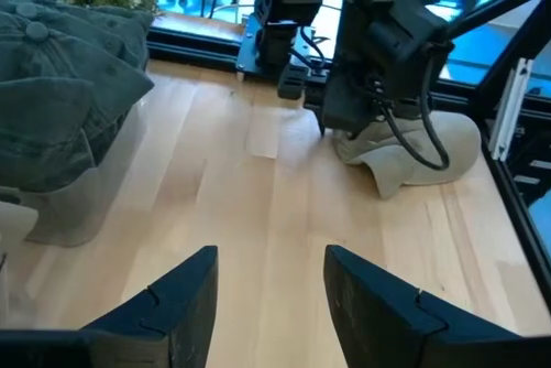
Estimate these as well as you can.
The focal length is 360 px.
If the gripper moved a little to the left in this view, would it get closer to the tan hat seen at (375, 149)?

no

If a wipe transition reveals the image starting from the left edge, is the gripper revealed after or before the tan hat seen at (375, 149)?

before

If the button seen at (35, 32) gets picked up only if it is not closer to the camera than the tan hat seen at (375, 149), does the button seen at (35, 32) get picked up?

no

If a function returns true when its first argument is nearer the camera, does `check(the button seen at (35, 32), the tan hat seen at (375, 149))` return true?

yes

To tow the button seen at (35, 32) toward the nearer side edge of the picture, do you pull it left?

yes

